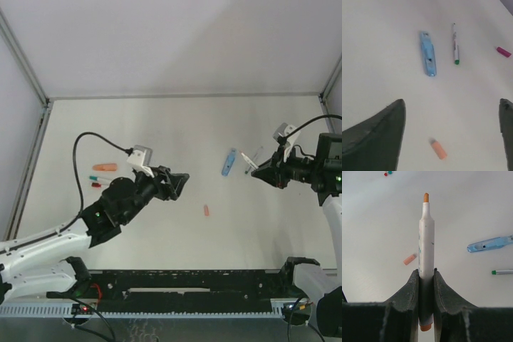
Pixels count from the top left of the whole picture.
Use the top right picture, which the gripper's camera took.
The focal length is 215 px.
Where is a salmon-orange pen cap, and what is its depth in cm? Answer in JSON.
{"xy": [438, 148], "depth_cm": 36.5}
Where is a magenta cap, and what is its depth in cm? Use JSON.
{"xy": [503, 52], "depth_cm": 58.3}
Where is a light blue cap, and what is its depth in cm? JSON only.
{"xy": [428, 53], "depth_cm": 46.1}
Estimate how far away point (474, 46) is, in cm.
55.4
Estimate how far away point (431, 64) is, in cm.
45.1
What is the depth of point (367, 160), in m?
0.092
